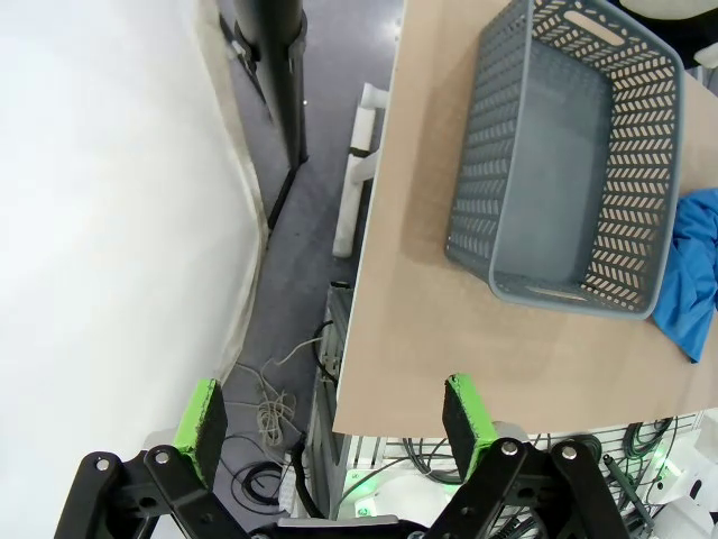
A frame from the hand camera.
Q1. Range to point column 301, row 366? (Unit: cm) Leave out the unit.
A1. 137.4

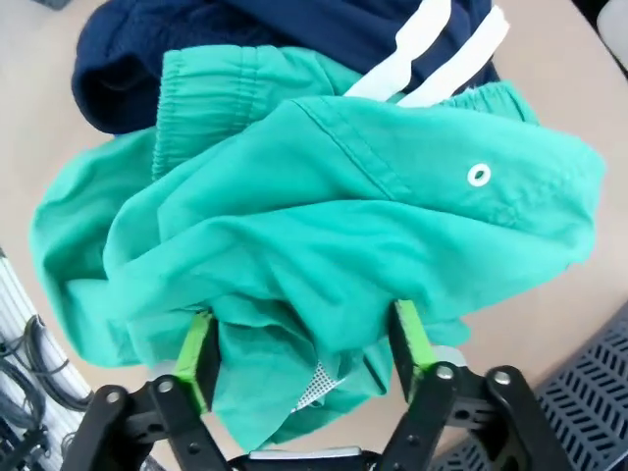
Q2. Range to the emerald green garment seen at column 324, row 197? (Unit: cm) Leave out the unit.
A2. 13.3

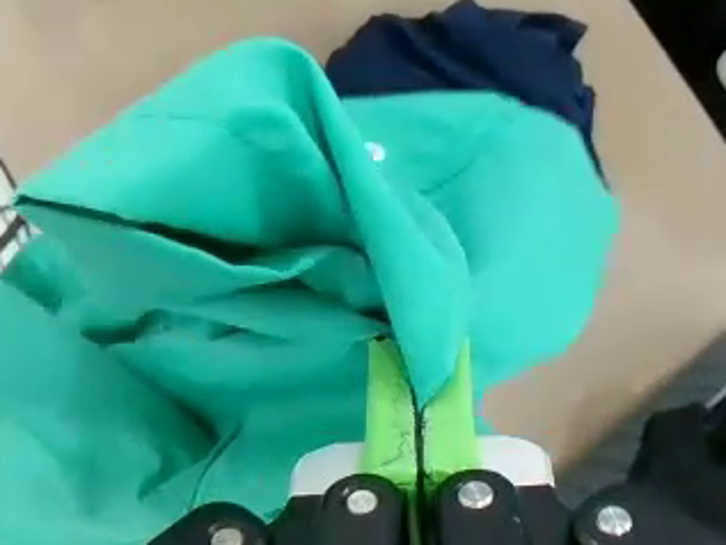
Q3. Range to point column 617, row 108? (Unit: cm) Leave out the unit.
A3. 78.4

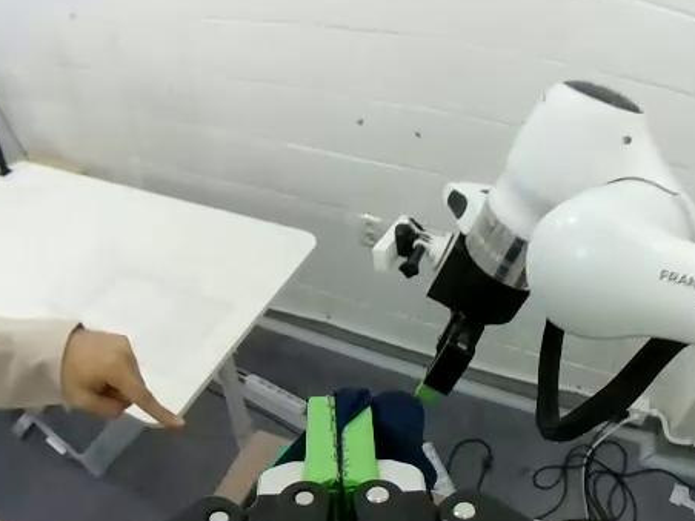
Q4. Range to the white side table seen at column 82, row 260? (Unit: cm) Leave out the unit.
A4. 123.0

